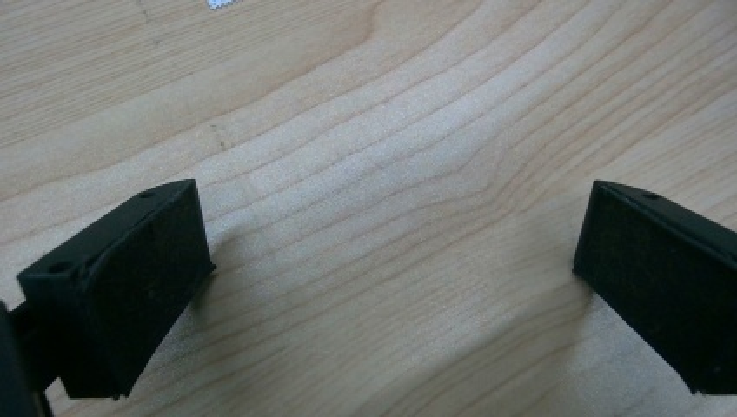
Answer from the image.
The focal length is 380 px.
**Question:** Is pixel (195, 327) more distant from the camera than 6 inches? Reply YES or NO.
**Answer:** NO.

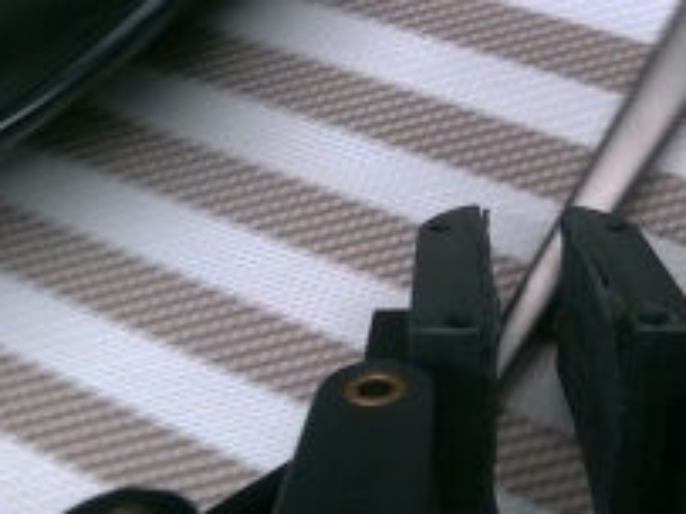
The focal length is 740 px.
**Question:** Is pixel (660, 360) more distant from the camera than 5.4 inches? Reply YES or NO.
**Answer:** NO.

